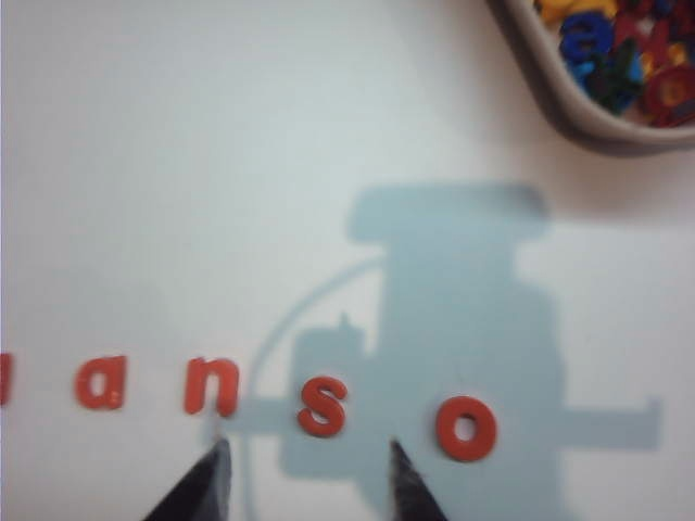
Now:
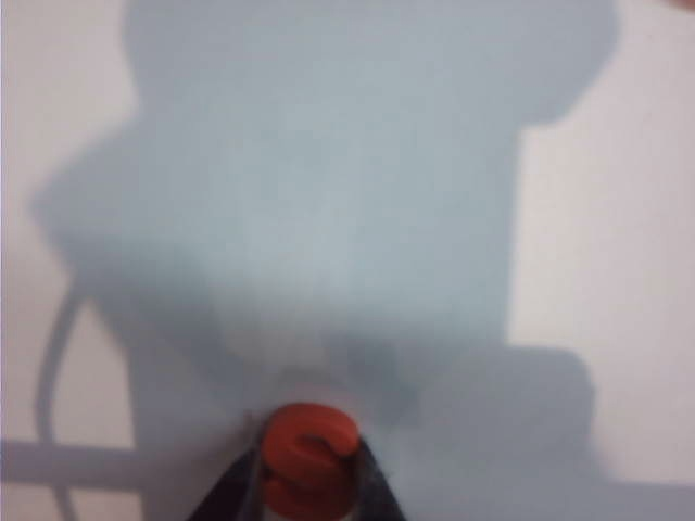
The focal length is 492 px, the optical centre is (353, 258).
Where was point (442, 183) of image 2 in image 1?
[22, 475]
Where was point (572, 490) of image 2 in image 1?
out of view
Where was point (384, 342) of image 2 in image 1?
out of view
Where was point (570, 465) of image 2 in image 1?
out of view
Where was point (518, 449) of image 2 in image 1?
out of view
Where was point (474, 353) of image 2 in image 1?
out of view
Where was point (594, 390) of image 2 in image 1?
out of view
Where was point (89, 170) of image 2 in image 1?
out of view
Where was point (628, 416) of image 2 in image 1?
out of view
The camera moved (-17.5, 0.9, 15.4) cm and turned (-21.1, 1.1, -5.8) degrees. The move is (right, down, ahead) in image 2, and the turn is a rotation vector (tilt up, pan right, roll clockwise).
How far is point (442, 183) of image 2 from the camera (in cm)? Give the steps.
Match in image 1: (22, 475)
Lens distortion: small
Without the rotation = (22, 475) rotated by (21.1, -1.1, 5.8) degrees = (23, 251)
Shift in x = 23 − 442 = -419 px
Pixels from centre = 23 − 353 = -330 px
Depth = (focal length × move right − pixels from centre × move ahead) / shift = (492 × (-17.5) − (-330) × 15.4) / (-419) = (-8610 − (-5082)) / (-419) = -3528 / (-419) = 8.4 cm
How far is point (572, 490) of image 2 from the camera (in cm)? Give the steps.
Match in image 1: out of view, so can't triangulate
Estimated depth ≈ 9.5 cm
